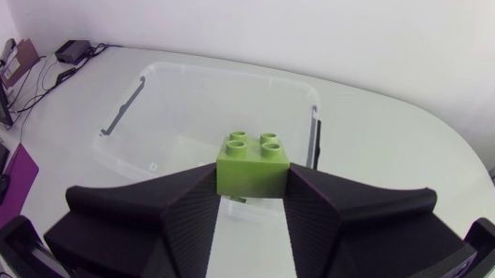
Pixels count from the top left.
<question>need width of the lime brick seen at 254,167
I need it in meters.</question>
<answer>approximately 0.032m</answer>
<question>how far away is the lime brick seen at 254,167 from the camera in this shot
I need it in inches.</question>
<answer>approximately 3.6in</answer>
